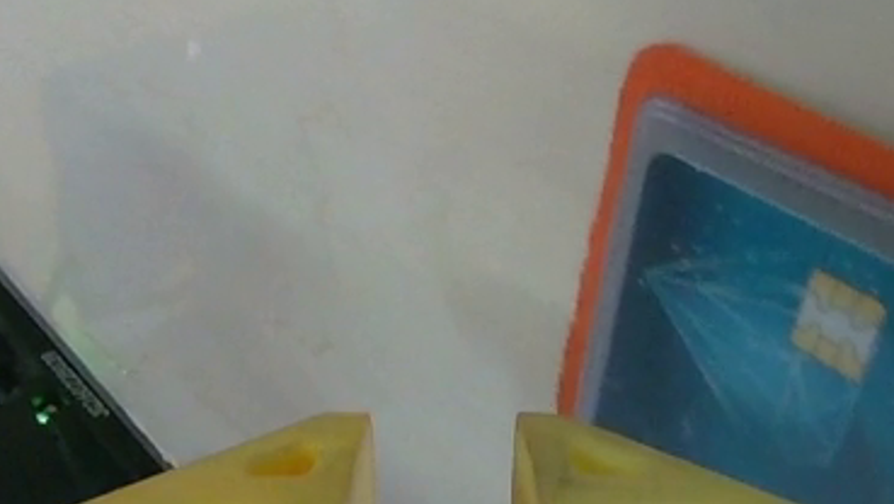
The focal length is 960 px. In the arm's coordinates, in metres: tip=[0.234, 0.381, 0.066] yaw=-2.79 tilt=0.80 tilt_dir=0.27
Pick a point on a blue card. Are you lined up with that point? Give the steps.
Blue card: at (781, 357)
Going straight down, the gripper lands at: (692, 284)
Offset right in the image ≈ 0.013 m
Offset up in the image ≈ -0.004 m
Image right, in the arm's axes = (cos(yaw), sin(yaw)) = (cos(-2.79), sin(-2.79)) = (-0.939, -0.344)
Image up, in the arm's axes = (-sin(yaw), cos(yaw)) = (0.344, -0.939)
Move = offset right × image right + offset up × image up = 0.013 × (-0.939, -0.344) + (-0.004) × (0.344, -0.939) = (-0.014, -0.001) m
Goal = tip + move = (0.234, 0.381) + (-0.014, -0.001) = (0.220, 0.380) m
Length of the move = √((-0.014)² + (-0.001)²) = 0.014 m
Lined up (within 0.02 m)? 0.014 < 0.02, so yes
